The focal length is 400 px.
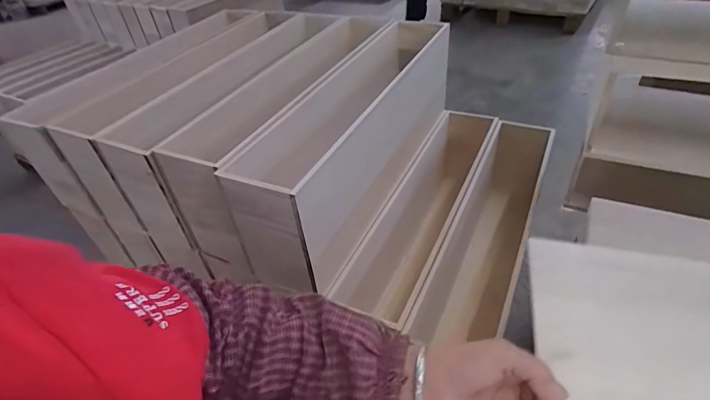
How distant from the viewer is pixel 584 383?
31.6cm

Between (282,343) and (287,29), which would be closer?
(282,343)

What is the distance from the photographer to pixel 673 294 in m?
0.368

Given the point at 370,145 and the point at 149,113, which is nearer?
the point at 370,145

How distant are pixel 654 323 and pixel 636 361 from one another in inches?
1.71

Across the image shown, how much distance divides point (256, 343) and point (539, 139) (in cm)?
79.2

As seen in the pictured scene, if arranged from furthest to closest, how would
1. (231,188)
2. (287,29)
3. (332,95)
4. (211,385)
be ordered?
(287,29) → (332,95) → (231,188) → (211,385)

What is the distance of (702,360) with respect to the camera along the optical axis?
0.322 m

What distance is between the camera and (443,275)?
79.2cm

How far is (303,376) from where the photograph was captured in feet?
1.063

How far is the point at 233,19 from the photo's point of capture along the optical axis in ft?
3.328

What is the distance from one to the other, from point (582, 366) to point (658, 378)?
5.6 cm

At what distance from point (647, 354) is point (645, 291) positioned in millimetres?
66

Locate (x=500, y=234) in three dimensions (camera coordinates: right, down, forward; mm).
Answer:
(342, 81, 945)

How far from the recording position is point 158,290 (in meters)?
0.281

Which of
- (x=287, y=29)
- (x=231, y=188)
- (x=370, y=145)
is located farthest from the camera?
(x=287, y=29)

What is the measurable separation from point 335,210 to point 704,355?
39.8 centimetres

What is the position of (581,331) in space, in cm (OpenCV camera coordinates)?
(19.5, 11.3, 34.8)

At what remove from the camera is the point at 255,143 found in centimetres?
55.5

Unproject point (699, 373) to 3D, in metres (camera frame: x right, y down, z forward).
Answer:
(0.269, 0.135, 0.315)

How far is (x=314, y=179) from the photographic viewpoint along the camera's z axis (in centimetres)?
48.4

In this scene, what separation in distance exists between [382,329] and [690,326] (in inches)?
10.36
